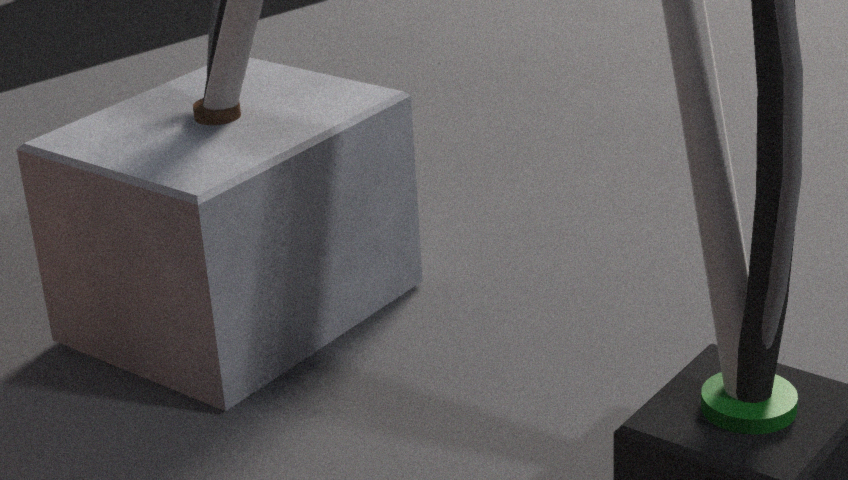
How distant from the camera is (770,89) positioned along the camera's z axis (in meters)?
0.405

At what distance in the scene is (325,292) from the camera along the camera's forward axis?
530mm

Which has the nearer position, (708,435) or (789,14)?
(789,14)

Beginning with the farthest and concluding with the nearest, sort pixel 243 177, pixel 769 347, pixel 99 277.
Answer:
1. pixel 99 277
2. pixel 243 177
3. pixel 769 347

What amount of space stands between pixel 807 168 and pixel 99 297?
1.043 ft

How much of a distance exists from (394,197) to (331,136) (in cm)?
4.7

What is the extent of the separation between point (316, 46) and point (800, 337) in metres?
0.398

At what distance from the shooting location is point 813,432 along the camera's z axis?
1.382ft

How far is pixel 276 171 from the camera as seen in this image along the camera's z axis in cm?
49.3

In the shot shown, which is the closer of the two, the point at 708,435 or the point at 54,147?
the point at 708,435

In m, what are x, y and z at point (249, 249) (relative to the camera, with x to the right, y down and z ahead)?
(-0.058, 0.003, 0.492)

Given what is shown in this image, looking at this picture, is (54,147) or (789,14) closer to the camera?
(789,14)

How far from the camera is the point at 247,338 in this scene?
50.1 cm

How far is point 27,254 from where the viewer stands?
2.041 feet

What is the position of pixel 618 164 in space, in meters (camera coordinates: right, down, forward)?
(0.088, -0.034, 0.672)

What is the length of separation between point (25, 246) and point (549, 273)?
0.732 feet

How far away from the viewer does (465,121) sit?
2.391 feet

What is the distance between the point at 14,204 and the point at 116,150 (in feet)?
0.597

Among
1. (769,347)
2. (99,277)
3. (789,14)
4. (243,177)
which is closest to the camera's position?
(789,14)

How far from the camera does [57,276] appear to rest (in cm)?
53.3

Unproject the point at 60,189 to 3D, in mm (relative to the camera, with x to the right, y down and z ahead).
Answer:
(-125, -17, 510)

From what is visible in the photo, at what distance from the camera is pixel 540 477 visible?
461mm

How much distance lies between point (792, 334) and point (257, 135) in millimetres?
202
